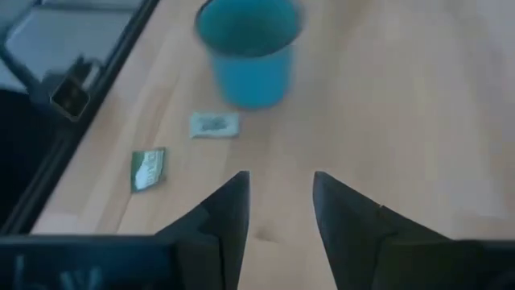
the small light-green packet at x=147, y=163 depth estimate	28.7 cm
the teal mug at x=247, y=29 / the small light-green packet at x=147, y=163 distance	19.3 cm
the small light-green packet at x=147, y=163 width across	3.6 cm
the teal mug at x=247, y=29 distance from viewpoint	30.9 cm
